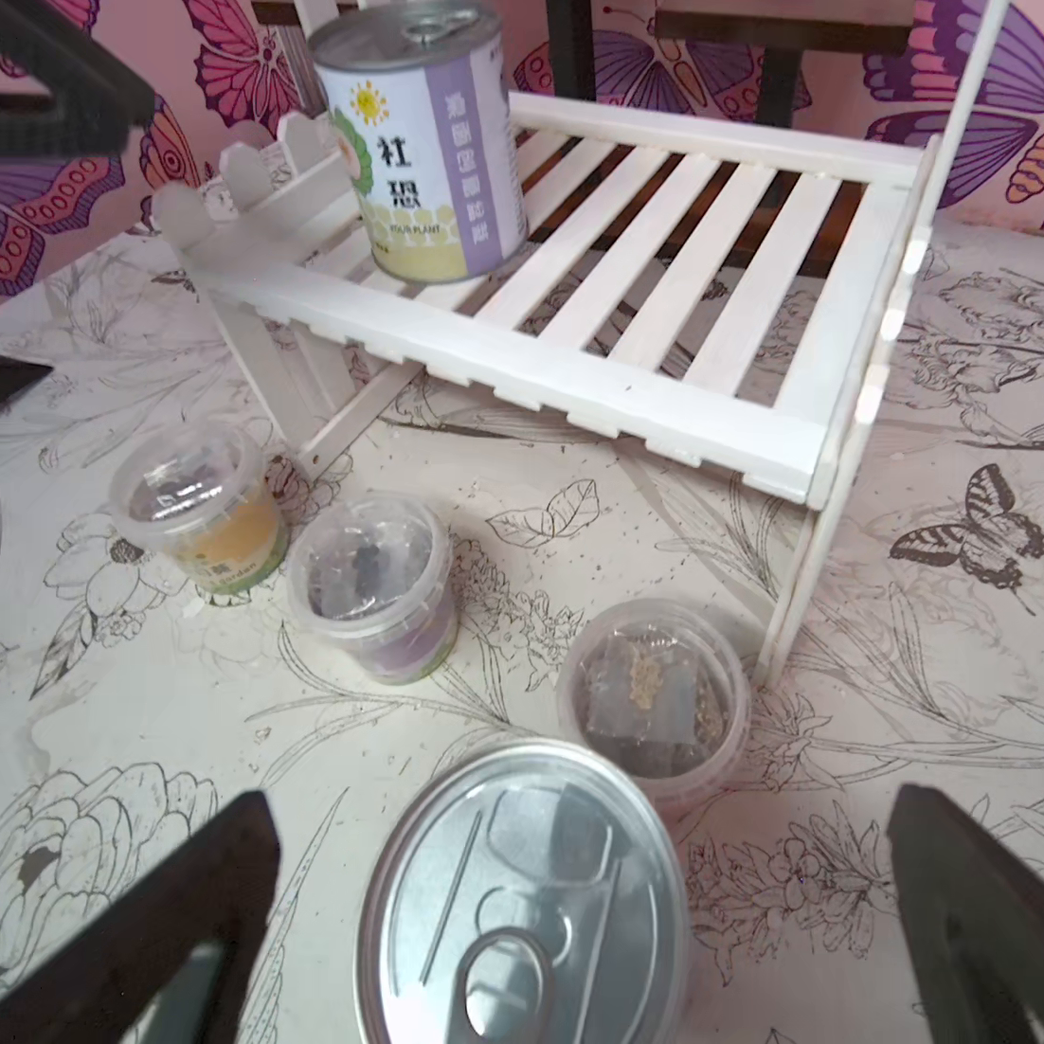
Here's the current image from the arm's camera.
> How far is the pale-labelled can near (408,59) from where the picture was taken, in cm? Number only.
22.4
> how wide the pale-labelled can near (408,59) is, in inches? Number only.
2.6
